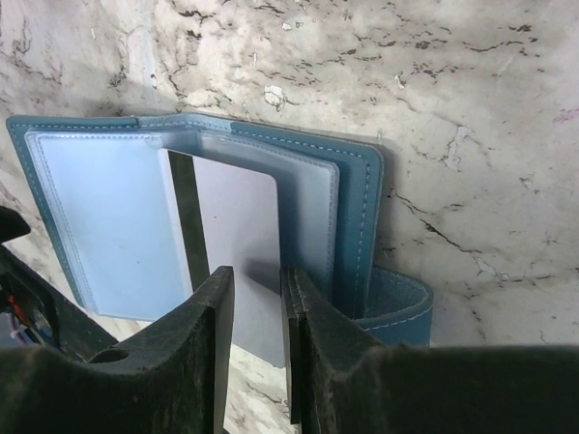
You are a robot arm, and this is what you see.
Query: Tell me the distance between the spot at pixel column 392, row 229 and the spot at pixel column 115, row 258.
Options: 12.3 centimetres | 26.9 centimetres
Result: 12.3 centimetres
Query: The spot at pixel column 282, row 254 is how far from the spot at pixel column 302, row 255 (cm)?
Result: 0.8 centimetres
Query: Would you say the spot at pixel column 115, row 258 or the spot at pixel column 513, row 298 is farther from the camera?
Options: the spot at pixel column 115, row 258 | the spot at pixel column 513, row 298
Result: the spot at pixel column 115, row 258
Query: Can you tell me which is farther away, the spot at pixel column 392, row 229 or the spot at pixel column 170, row 102?
Options: the spot at pixel column 170, row 102 | the spot at pixel column 392, row 229
Result: the spot at pixel column 170, row 102
